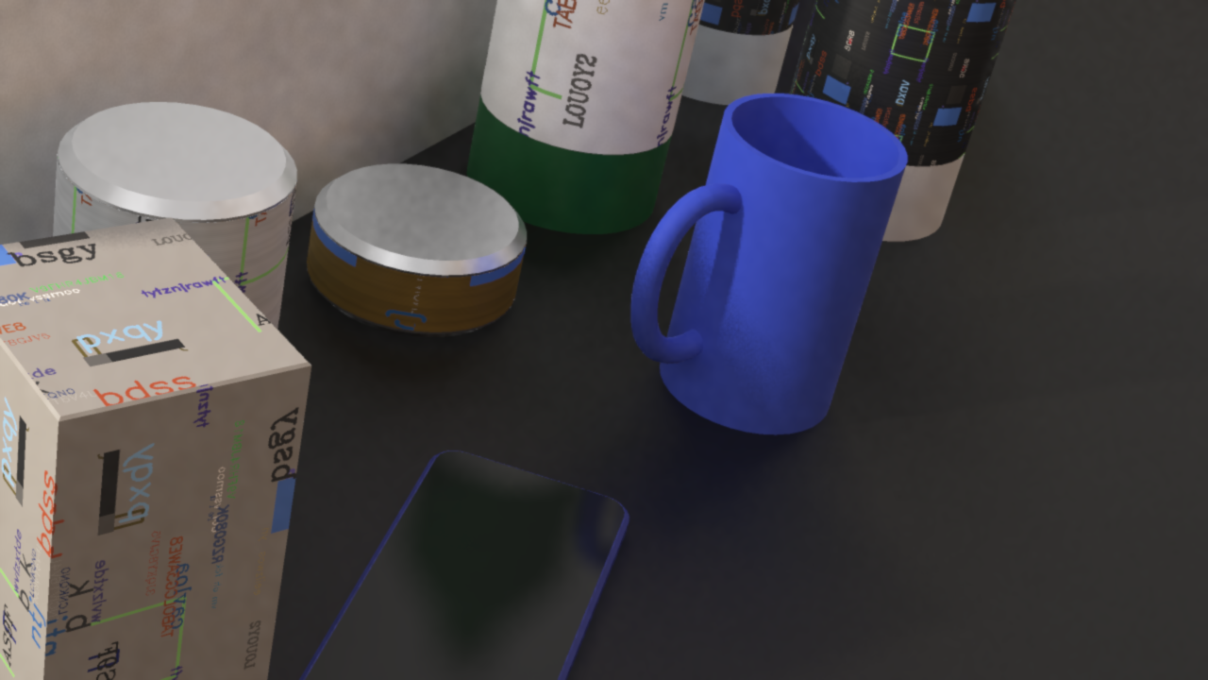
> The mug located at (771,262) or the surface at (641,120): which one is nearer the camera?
The nearer one is the mug located at (771,262).
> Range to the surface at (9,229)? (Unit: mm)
The camera is 628 mm from the surface at (9,229).
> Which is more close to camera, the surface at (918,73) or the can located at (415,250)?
The can located at (415,250) is in front.
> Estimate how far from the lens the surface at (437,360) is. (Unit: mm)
The camera is 724 mm from the surface at (437,360).
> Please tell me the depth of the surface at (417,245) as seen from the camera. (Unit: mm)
That's 725 mm.
